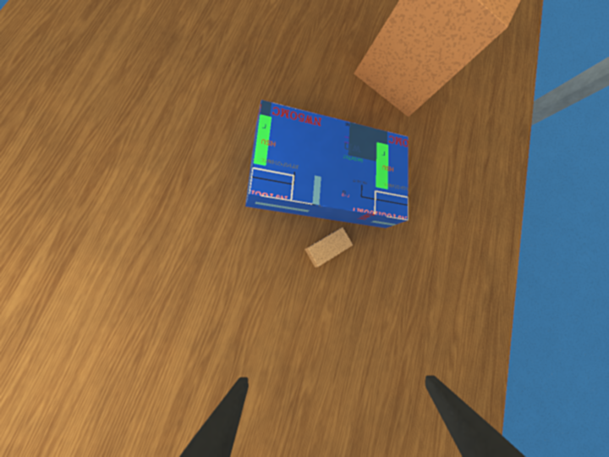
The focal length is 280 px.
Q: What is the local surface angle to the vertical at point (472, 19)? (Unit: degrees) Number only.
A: 0
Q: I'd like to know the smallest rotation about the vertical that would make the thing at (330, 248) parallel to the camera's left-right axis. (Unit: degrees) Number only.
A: 31
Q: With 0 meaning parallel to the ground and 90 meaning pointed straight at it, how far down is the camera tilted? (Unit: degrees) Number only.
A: 70
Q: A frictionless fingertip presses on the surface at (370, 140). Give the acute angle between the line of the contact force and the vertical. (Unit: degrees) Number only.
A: 0
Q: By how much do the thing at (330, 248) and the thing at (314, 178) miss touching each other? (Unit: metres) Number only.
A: 0.013
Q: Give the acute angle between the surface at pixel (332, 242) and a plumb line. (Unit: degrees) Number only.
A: 90
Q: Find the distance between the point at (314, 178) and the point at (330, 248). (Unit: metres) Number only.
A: 0.110
